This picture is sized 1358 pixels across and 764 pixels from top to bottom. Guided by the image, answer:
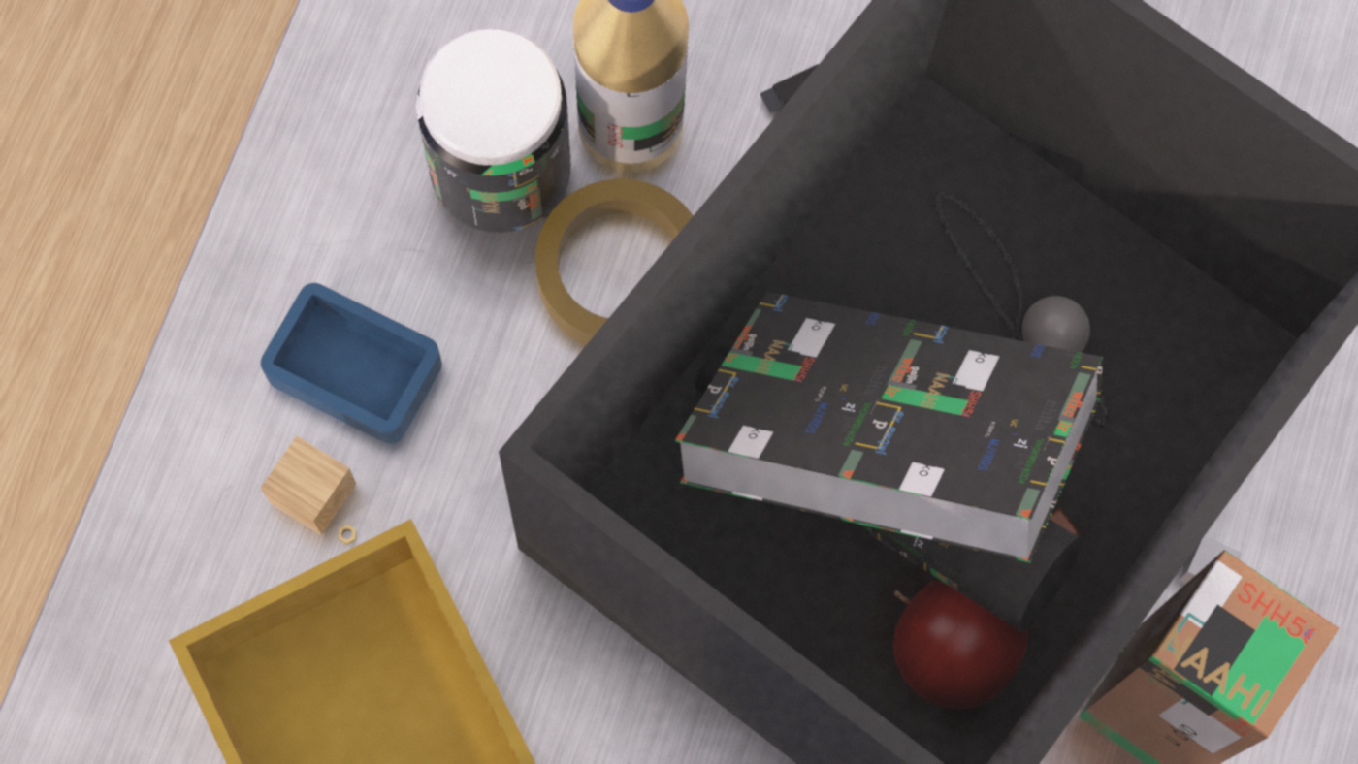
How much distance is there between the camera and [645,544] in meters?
1.143

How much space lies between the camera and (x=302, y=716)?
133.2 cm

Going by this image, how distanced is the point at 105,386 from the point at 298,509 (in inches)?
35.69

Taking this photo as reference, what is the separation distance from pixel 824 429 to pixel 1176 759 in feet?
0.894

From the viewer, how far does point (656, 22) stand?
128.0 cm

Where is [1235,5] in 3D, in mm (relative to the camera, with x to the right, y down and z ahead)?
(351, -238, 1476)

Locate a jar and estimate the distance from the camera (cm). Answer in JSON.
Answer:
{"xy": [495, 130], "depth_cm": 131.3}

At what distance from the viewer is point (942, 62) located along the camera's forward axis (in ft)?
4.670

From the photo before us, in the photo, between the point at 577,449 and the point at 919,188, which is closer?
the point at 577,449

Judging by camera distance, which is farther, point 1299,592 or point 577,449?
point 1299,592

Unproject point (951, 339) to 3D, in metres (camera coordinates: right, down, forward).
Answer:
(0.149, -0.023, 1.284)

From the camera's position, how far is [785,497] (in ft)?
4.059

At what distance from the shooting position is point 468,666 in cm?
134.2

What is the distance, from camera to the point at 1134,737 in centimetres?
130.3

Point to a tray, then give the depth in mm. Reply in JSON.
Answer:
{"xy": [351, 363], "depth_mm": 1393}

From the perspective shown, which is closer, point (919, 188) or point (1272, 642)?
point (1272, 642)

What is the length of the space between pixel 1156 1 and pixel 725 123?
0.286 m

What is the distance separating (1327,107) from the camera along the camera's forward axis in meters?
1.457

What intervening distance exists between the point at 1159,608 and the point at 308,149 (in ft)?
1.895
